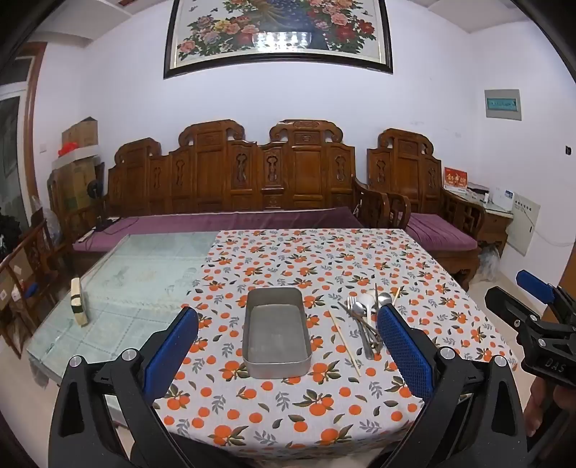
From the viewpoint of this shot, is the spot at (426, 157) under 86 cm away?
no
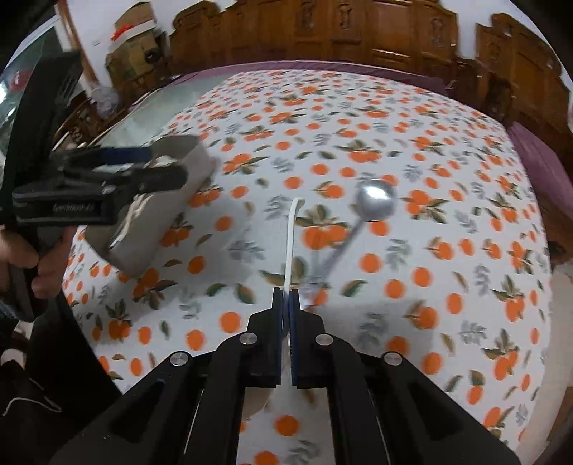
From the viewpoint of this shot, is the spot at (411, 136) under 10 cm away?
no
